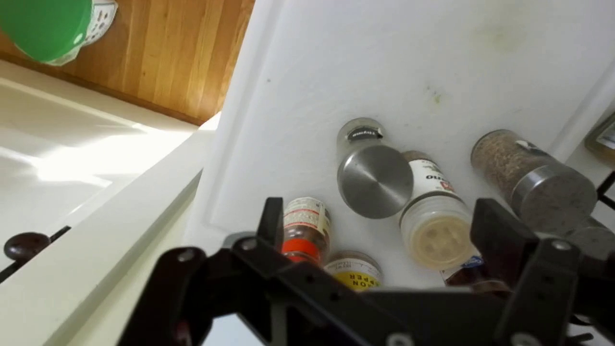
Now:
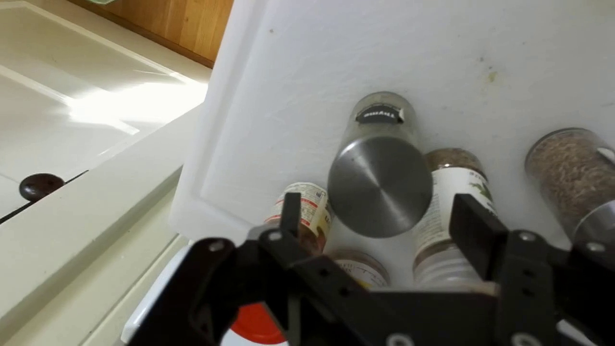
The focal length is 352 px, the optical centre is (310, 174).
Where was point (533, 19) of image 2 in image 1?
[459, 57]
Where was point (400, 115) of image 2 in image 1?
[379, 132]
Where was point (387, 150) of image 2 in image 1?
[379, 154]
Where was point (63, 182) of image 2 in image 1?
[48, 239]
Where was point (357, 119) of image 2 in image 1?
[348, 138]
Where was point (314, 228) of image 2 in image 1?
[321, 230]
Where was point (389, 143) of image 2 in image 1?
[380, 149]
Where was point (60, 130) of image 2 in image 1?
[31, 191]
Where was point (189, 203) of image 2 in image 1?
[200, 232]
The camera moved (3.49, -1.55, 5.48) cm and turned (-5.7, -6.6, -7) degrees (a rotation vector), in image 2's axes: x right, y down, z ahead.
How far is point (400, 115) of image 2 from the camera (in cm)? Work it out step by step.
Match in image 1: (379, 132)
Lens distortion: small
Without the rotation = (379, 132) rotated by (5.7, 6.6, 7) degrees = (431, 106)
Shift in x = 431 - 400 = 31 px
Pixels from centre = 431 - 310 = 121 px
Depth = (focal length * move right - pixels from centre * move ahead) / shift = (352 * 3.49 - 121 * 5.48) / 31 = (1228.48 - 663.08) / 31 = 565.4 / 31 = 18.2 cm
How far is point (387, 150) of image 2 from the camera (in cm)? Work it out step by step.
Match in image 1: (379, 154)
Lens distortion: small
Without the rotation = (379, 154) rotated by (5.7, 6.6, 7) degrees = (427, 129)
Shift in x = 427 - 387 = 40 px
Pixels from centre = 427 - 310 = 117 px
Depth = (focal length * move right - pixels from centre * move ahead) / shift = (352 * 3.49 - 117 * 5.48) / 40 = (1228.48 - 641.16) / 40 = 587.32 / 40 = 14.7 cm
